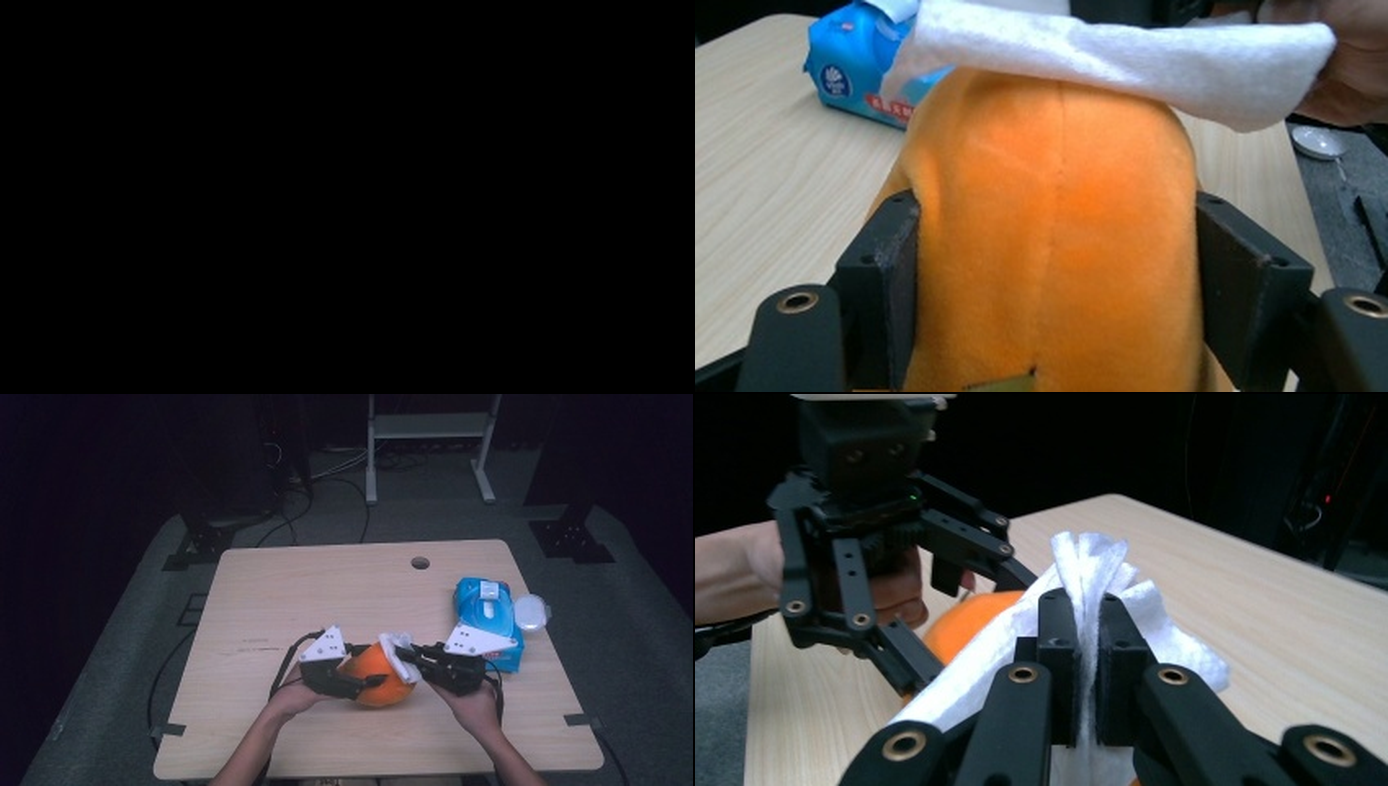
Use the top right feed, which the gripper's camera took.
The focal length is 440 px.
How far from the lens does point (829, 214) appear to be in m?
0.275

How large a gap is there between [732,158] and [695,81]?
0.151 metres

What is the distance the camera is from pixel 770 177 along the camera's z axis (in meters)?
0.298

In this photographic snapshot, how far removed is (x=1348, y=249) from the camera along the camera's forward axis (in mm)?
1251

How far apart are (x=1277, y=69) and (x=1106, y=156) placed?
0.050 metres

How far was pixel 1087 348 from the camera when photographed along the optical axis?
7.6 centimetres

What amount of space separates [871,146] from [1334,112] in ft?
0.964

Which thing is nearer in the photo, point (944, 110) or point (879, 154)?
point (944, 110)

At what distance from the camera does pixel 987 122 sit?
0.281 feet

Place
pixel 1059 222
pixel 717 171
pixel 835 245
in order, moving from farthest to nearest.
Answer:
pixel 717 171
pixel 835 245
pixel 1059 222

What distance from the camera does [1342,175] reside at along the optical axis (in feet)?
4.905

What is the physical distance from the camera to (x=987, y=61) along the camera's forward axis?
0.276 feet

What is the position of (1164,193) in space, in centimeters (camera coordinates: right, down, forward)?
(2.3, -0.1, 8.3)

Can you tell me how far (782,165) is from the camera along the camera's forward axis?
0.309m

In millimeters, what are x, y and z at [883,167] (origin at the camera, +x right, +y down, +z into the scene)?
(-116, -22, 316)

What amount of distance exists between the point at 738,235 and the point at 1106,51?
267 mm

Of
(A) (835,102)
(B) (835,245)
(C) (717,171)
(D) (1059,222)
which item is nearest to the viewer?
(D) (1059,222)

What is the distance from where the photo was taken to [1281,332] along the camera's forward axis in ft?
0.237

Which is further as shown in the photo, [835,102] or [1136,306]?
[835,102]

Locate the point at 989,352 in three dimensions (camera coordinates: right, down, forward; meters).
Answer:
(-0.009, 0.027, 0.075)

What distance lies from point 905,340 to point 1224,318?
5.6 centimetres
